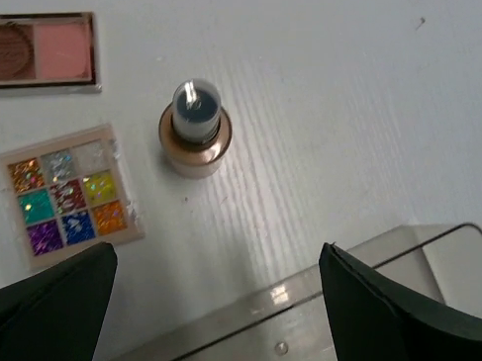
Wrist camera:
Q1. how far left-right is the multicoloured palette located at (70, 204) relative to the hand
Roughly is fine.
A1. Left by 9 cm.

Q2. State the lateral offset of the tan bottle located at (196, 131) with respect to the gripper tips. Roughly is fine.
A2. Left by 1 cm.

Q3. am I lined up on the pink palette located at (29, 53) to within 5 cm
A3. No.

